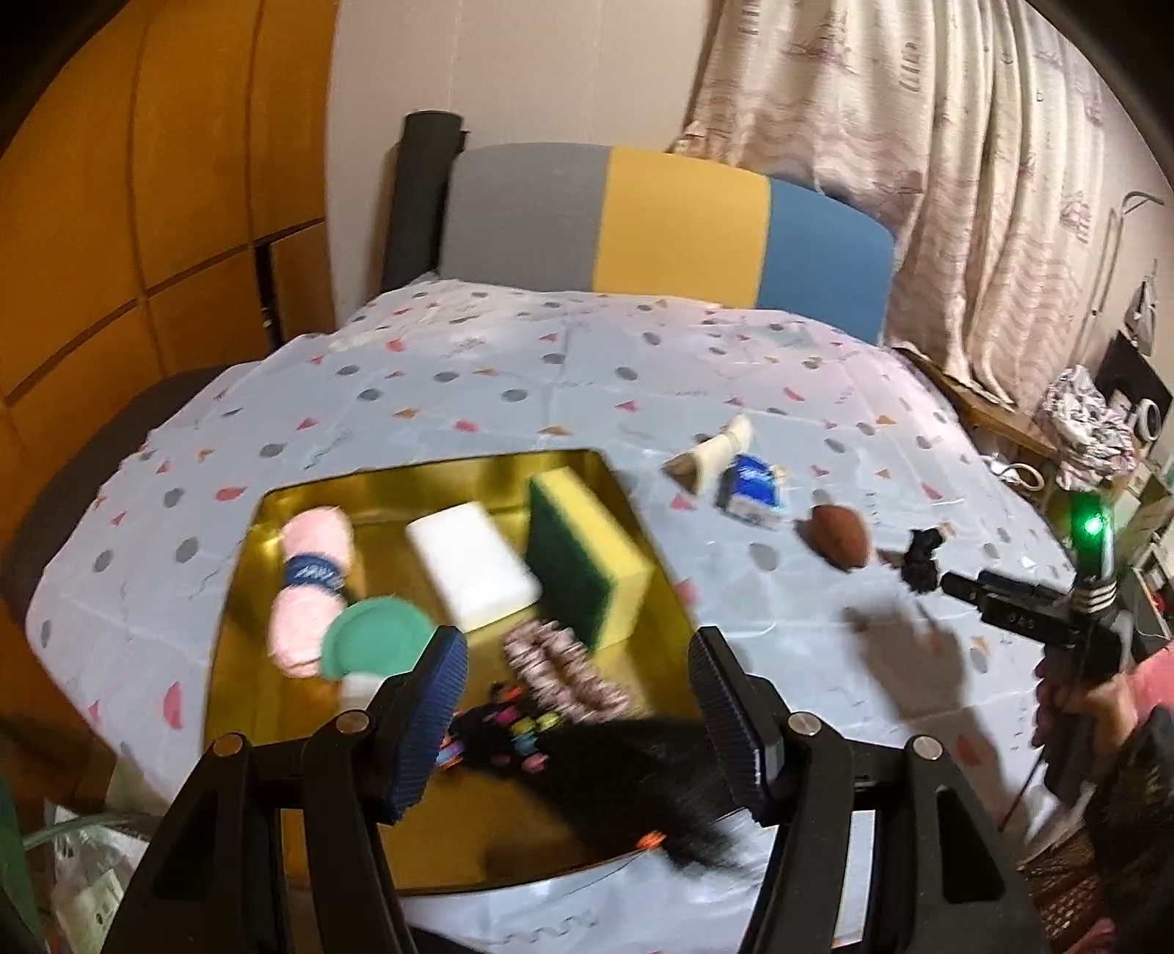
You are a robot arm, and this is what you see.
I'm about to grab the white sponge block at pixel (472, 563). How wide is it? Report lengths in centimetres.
5.8 centimetres
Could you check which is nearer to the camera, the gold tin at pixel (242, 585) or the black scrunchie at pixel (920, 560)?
The gold tin is nearer the lens.
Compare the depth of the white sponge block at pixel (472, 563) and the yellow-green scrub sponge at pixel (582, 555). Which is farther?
The white sponge block.
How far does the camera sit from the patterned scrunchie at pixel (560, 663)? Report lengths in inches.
I'd say 9.8 inches.
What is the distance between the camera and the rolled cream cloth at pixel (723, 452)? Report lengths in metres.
Around 0.402 metres.
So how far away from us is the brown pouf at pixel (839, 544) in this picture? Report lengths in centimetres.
I'd say 34.9 centimetres.
